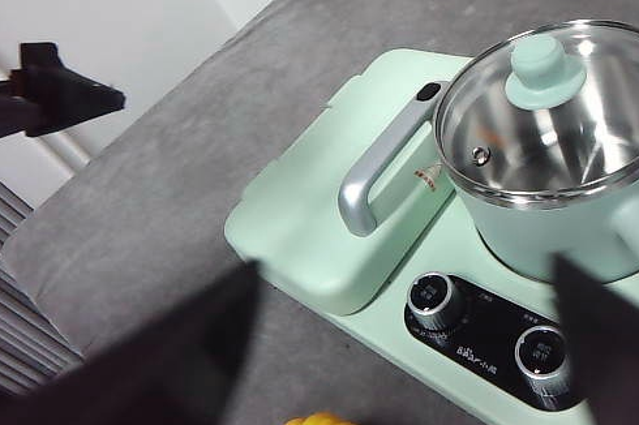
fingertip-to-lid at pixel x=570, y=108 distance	9.8 in
